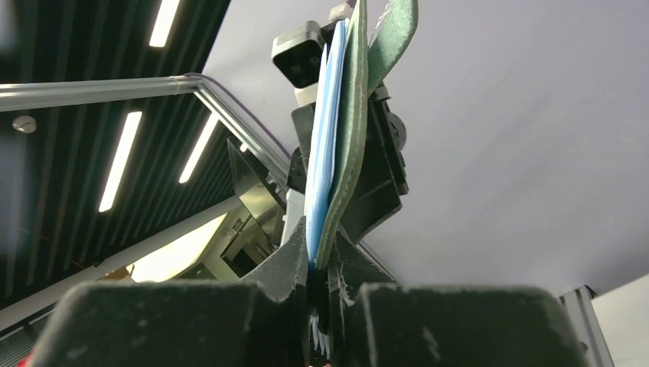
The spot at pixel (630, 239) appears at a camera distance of 0.54 meters.
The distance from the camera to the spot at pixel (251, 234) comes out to 4.44 meters.
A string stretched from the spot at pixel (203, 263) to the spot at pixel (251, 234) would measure 0.69 meters.
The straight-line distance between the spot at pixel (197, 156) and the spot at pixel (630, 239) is 3.58 meters.
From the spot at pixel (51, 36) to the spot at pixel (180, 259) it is 2.93 meters.
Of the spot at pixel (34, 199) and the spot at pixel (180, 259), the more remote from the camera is the spot at pixel (180, 259).
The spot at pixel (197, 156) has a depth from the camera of 3.57 meters.
